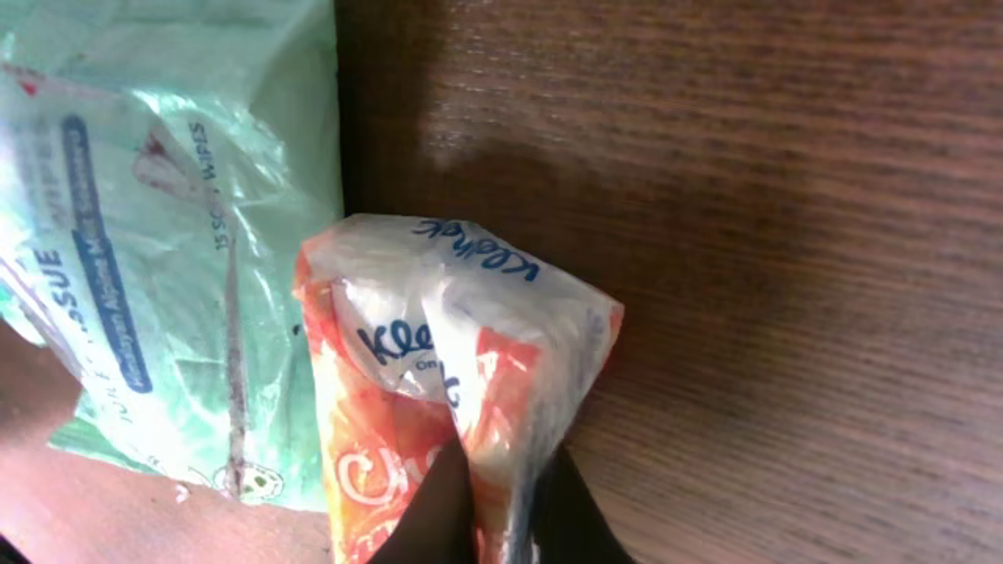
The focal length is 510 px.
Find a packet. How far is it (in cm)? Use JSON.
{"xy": [461, 336], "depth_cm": 6.8}
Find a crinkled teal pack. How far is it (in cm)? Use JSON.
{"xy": [173, 187], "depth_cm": 7.7}
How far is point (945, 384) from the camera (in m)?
0.064
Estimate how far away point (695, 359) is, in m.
0.080
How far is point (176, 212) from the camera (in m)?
0.078
